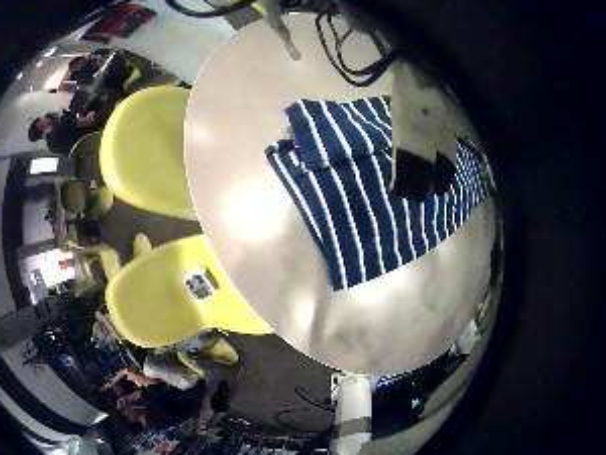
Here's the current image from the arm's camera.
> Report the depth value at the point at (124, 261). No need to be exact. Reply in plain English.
Measured from the camera, the point at (124, 261) is 104 centimeters away.
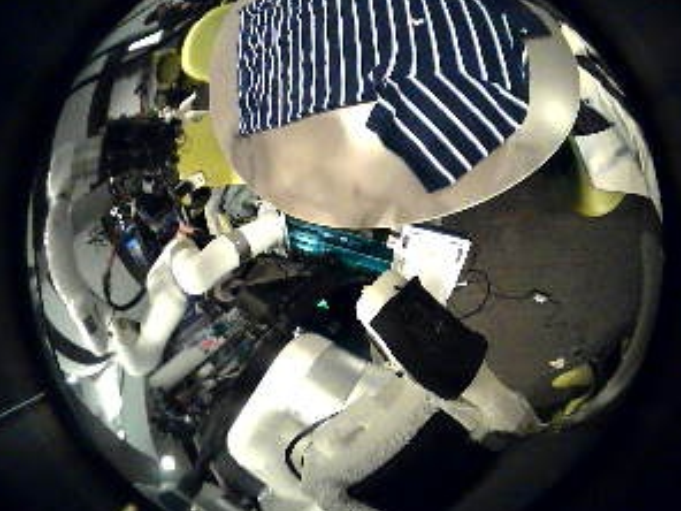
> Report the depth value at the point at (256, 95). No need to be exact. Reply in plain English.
Measured from the camera, the point at (256, 95) is 26 centimeters away.
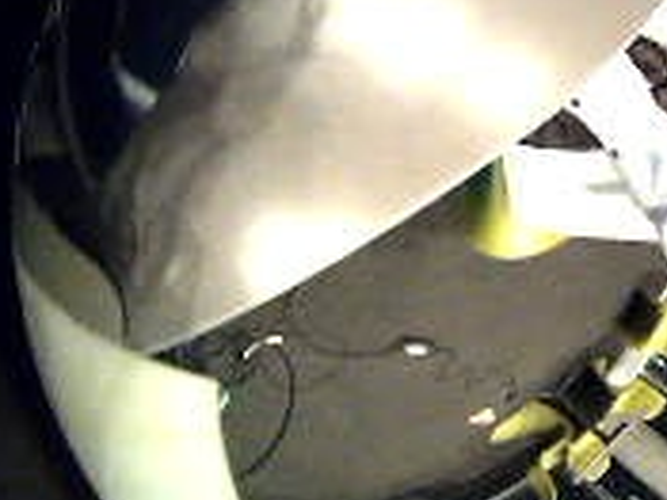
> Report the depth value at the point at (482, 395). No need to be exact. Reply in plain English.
Measured from the camera, the point at (482, 395) is 160 centimeters away.
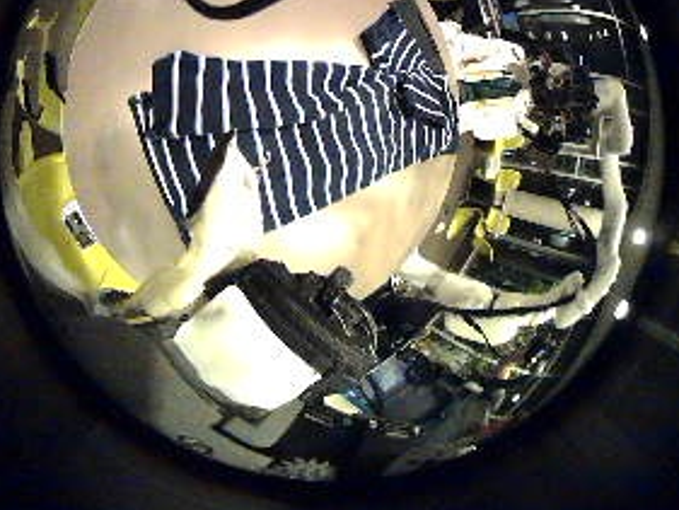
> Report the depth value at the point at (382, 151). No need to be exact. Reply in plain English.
Measured from the camera, the point at (382, 151) is 27 centimeters away.
